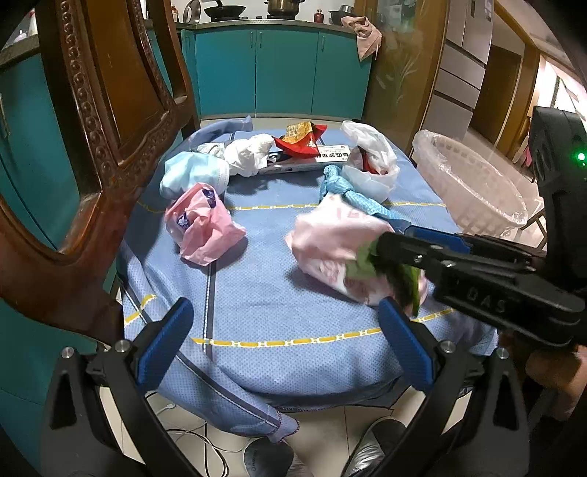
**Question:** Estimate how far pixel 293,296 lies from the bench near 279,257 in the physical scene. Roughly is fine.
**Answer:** 4 centimetres.

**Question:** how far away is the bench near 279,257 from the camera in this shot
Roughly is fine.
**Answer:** 22 centimetres.

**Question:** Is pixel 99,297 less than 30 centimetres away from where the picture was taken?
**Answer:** Yep.

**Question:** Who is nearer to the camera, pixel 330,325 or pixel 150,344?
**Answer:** Pixel 150,344.

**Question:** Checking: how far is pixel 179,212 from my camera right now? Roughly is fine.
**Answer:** 19 centimetres.

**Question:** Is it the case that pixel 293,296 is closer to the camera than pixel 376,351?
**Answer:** Nope.

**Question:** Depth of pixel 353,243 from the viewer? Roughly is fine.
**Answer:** 17 centimetres.

